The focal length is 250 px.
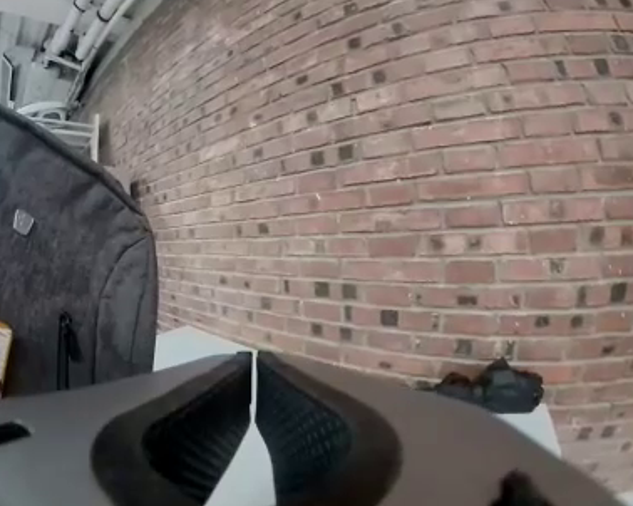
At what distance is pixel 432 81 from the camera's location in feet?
1.65

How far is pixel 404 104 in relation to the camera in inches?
21.30

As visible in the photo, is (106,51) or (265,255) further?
(106,51)

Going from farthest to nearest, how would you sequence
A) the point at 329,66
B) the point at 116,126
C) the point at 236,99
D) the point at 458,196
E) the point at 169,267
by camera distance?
the point at 116,126, the point at 169,267, the point at 236,99, the point at 329,66, the point at 458,196

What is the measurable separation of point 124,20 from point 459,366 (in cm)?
253.4

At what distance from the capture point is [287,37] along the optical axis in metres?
0.62

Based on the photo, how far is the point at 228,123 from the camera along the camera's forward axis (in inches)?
30.02

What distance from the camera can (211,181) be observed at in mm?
827

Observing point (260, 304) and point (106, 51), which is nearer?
point (260, 304)

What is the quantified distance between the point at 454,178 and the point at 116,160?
5.635 feet

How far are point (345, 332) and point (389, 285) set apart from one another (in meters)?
0.17

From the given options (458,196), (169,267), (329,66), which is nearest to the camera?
(458,196)

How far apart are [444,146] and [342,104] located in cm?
27.1

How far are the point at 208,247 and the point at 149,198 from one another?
499 mm

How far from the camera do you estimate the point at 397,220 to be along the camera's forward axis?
1.944 ft

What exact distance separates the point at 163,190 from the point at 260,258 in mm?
621

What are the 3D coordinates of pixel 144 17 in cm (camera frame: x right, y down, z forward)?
(-99.5, -149.8, 95.1)

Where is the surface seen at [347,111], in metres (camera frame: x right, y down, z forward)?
(0.092, -0.356, 0.599)

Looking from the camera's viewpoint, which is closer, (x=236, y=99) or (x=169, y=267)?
(x=236, y=99)

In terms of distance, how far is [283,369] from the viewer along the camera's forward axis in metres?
0.10

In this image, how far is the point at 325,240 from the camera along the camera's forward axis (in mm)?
674

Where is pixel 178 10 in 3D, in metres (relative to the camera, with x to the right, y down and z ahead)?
(-0.627, -1.232, 0.814)

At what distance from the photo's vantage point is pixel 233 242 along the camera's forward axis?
2.680 feet
